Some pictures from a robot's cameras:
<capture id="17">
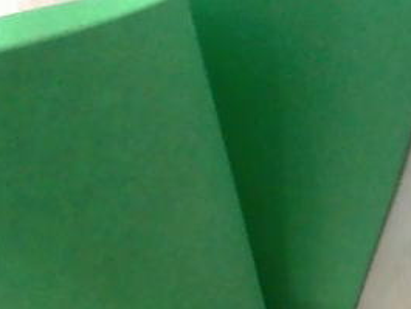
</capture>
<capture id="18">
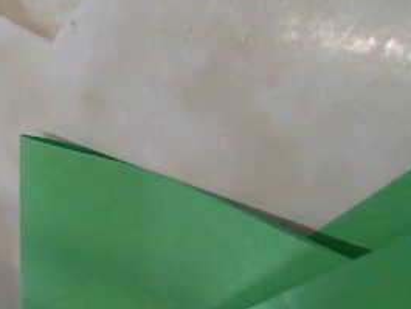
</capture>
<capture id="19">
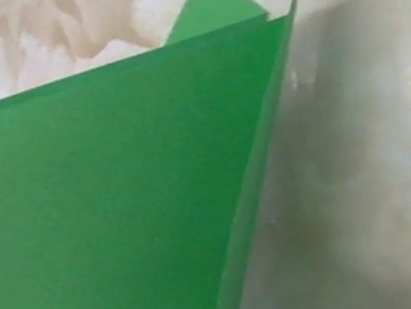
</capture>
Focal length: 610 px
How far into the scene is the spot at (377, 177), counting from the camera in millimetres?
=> 111mm
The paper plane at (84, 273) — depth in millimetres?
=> 114mm
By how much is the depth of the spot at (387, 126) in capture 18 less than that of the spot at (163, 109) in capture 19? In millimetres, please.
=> 41mm
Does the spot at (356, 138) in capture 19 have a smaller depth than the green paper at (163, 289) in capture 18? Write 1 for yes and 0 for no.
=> 0
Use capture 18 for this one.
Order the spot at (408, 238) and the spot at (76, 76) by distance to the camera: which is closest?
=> the spot at (408, 238)
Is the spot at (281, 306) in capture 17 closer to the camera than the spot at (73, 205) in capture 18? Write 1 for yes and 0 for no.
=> 1
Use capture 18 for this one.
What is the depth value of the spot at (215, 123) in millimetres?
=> 82mm
